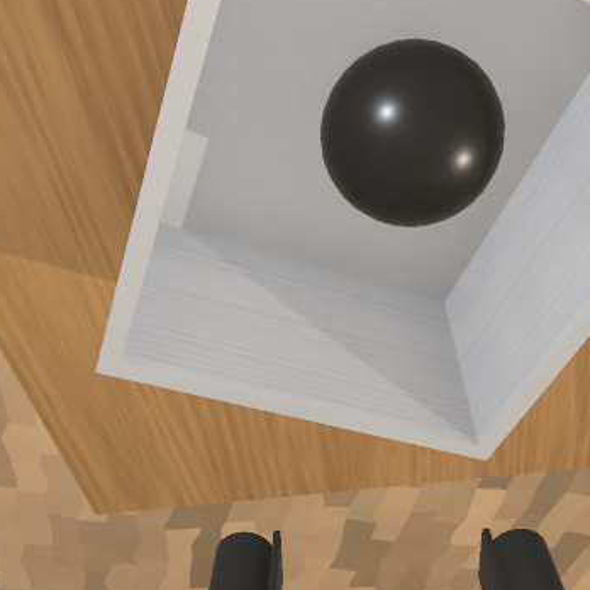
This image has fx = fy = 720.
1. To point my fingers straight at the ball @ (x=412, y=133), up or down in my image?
up
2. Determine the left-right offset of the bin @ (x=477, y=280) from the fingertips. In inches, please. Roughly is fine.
right 2 in
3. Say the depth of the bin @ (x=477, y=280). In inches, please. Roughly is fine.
roughly 12 in
